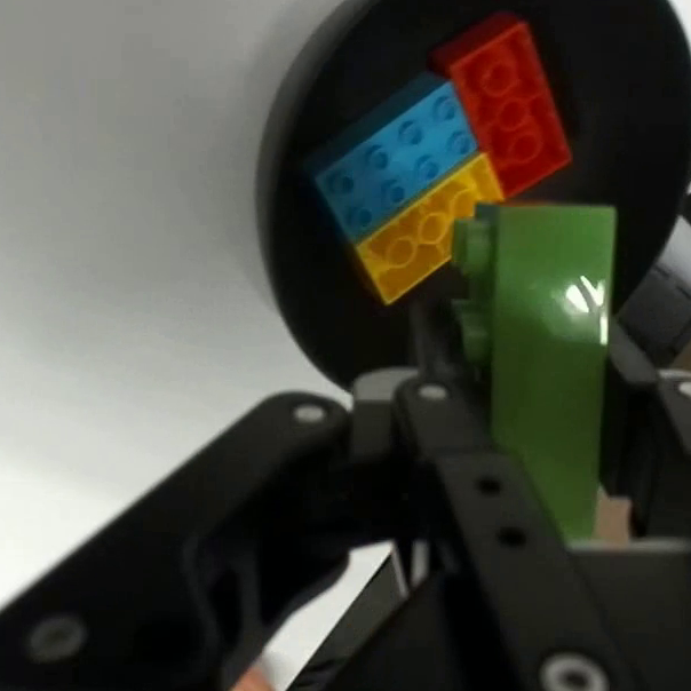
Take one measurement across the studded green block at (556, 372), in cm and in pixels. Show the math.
True size ~ 2.3 cm
Endpoints: (475, 367), (604, 375)
Size in pixels = sqrt((604 - 475)**2 + (375 - 367)**2) = 129 px
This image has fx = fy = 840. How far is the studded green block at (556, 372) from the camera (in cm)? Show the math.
Depth = focal length * true size / size in pixels = 840 * 2.3 / 129 = 15.0 cm
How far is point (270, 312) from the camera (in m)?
0.35
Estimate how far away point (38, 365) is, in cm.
32.2
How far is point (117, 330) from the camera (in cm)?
32.9
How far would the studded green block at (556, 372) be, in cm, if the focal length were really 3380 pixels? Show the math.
Depth = focal length * true size / size in pixels = 3380 * 2.3 / 129 = 60.3 cm
